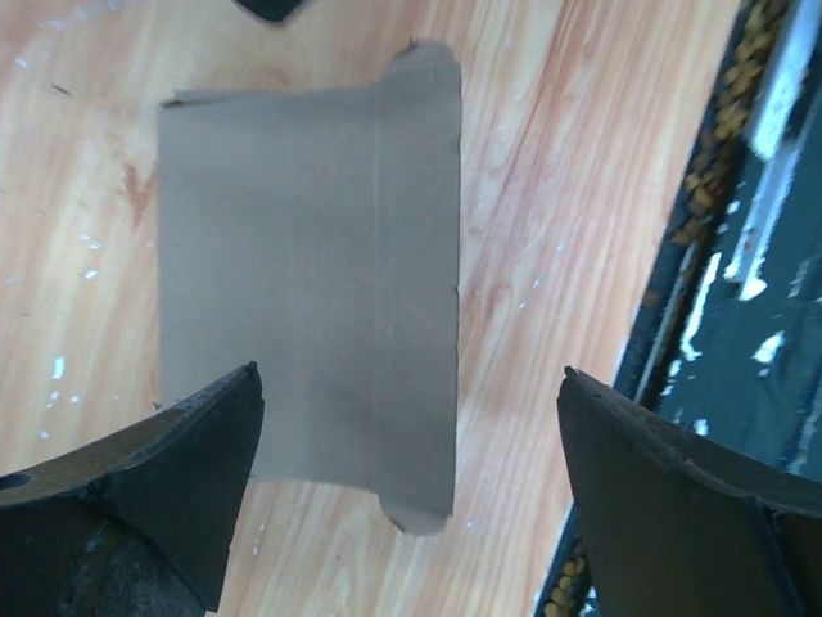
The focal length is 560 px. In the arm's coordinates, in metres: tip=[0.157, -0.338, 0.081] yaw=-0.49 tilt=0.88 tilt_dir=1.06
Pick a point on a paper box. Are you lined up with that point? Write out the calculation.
Paper box: at (311, 296)
Where the gripper would land if lowered vertically: (404, 355)
Error right in the image: about -0.035 m
Error up in the image: about 0.022 m
Image right, in the arm's axes = (cos(yaw), sin(yaw)) = (cos(-0.49), sin(-0.49)) = (0.882, -0.471)
Image up, in the arm's axes = (-sin(yaw), cos(yaw)) = (0.471, 0.882)
Move = error right * image right + error up * image up = -0.035 * (0.882, -0.471) + 0.022 * (0.471, 0.882) = (-0.021, 0.036) m
Target = tip + move = (0.157, -0.338) + (-0.021, 0.036) = (0.136, -0.302) m
Length of the move = sqrt((-0.021)^2 + 0.036^2) = 0.042 m
Lined up (within 0.02 m)? 0.042 >= 0.02, so no
